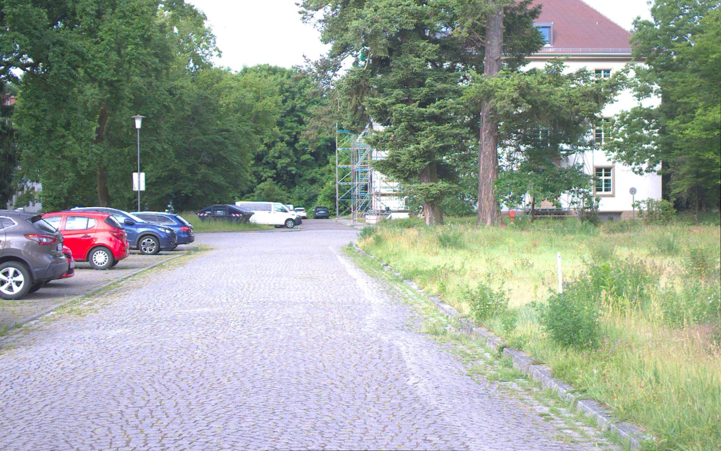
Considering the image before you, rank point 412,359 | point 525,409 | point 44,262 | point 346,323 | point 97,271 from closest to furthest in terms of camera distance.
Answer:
point 525,409, point 412,359, point 346,323, point 44,262, point 97,271

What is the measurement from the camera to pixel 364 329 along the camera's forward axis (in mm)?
16497

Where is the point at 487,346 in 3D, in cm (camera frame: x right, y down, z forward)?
(149, 145, 1488)

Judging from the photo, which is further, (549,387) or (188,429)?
(549,387)

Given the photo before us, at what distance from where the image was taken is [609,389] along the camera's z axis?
33.0 feet

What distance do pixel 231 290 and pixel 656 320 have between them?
1072 cm

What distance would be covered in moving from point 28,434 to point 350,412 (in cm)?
237

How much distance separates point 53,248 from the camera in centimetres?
2287

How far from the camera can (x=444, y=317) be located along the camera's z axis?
19025 millimetres

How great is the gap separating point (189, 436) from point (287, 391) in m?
2.24

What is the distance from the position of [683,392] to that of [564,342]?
2.80 m

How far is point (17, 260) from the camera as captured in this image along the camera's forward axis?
22.9 meters

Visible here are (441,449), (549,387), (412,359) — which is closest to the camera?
(441,449)

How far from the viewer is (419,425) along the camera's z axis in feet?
30.4

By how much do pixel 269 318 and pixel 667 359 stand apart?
7600mm

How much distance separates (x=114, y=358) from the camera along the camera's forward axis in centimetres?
1332

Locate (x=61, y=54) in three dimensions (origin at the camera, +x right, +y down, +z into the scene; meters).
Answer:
(-14.02, -7.83, 60.89)

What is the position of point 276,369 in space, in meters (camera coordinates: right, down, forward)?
(-0.77, 1.39, 12.12)

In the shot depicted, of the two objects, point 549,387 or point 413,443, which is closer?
point 413,443

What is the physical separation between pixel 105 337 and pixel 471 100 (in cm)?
3734

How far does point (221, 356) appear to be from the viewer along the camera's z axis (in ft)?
43.5

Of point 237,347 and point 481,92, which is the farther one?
point 481,92

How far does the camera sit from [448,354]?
1378 cm
